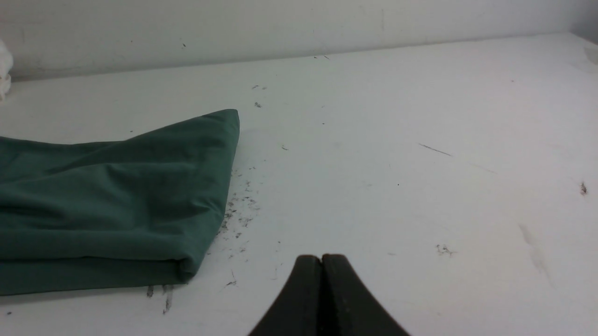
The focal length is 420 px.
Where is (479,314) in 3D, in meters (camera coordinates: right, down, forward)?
(0.114, 0.092, 0.282)

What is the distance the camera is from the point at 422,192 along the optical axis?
0.395 meters

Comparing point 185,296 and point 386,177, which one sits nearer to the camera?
point 185,296

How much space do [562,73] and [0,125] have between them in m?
0.795

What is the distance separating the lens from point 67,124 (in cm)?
57.7

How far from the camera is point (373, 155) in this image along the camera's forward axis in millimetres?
453

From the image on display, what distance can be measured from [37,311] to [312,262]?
0.944 ft

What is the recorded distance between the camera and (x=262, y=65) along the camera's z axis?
71.5cm

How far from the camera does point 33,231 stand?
1.052 ft

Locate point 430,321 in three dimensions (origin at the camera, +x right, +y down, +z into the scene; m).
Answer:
(0.080, 0.096, 0.280)

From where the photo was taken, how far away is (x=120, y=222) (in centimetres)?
36.1

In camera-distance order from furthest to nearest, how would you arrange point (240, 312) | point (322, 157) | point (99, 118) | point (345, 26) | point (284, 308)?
1. point (345, 26)
2. point (99, 118)
3. point (322, 157)
4. point (240, 312)
5. point (284, 308)

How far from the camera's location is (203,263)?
33.3cm

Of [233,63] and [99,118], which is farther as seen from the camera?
[233,63]

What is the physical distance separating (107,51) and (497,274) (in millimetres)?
703

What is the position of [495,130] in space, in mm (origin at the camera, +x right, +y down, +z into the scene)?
(212, -51, 482)

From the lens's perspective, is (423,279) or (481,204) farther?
(481,204)

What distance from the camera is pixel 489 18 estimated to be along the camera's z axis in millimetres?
727

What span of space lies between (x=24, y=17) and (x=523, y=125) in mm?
768

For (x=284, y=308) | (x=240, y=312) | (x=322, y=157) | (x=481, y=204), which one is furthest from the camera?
(x=322, y=157)

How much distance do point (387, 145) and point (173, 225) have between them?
24.3cm

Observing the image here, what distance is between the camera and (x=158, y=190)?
37.8cm

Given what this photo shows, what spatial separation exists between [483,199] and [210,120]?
0.279 m
